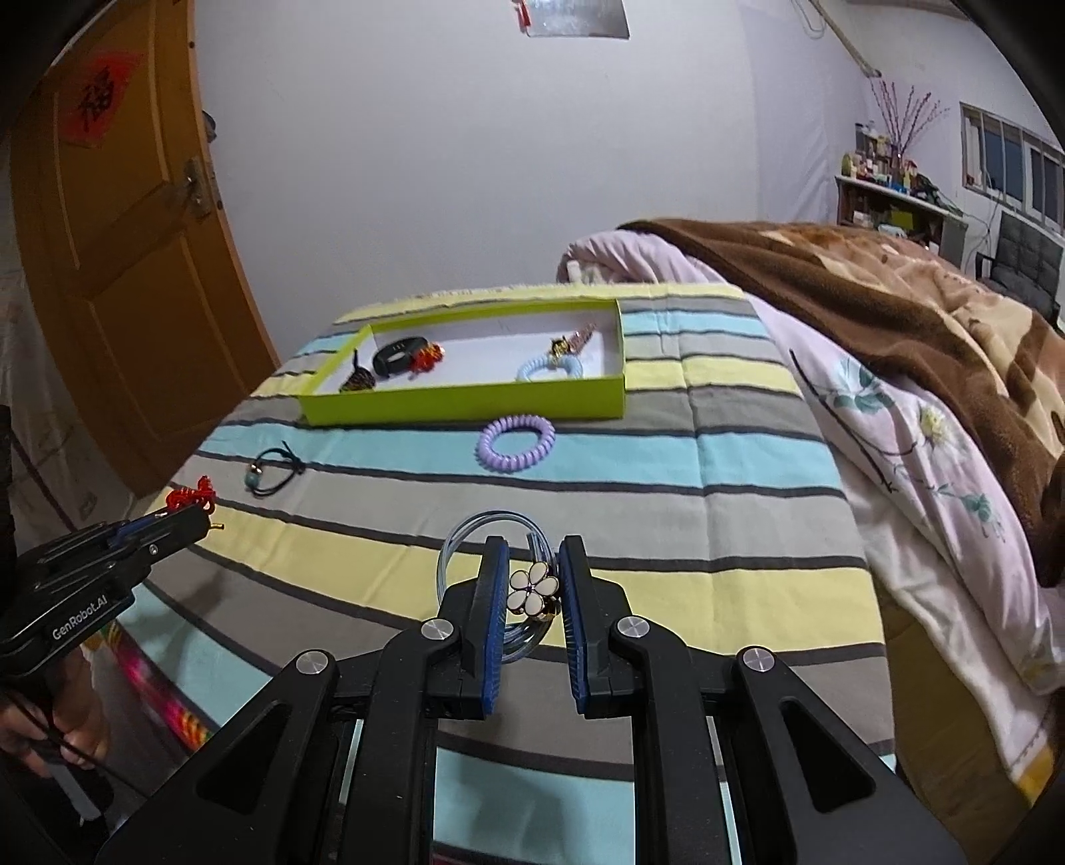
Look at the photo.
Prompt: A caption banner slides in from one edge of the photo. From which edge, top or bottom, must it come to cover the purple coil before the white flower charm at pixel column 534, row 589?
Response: top

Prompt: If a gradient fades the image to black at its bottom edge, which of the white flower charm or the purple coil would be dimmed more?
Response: the white flower charm

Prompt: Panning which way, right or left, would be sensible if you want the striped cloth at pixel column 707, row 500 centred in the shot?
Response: right

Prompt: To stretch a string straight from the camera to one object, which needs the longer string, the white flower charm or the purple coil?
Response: the purple coil

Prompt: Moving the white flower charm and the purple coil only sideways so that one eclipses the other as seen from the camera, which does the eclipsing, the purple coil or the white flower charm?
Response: the white flower charm

